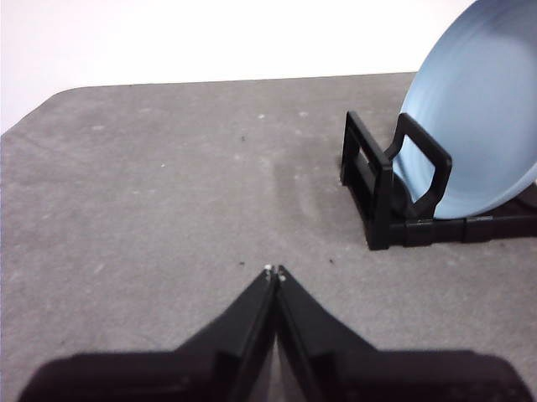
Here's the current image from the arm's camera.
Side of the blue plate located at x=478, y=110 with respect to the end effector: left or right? Right.
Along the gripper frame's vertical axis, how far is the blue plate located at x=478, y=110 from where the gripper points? 2.8 cm up.
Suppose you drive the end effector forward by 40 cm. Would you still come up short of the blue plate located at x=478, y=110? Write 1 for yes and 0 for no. 0
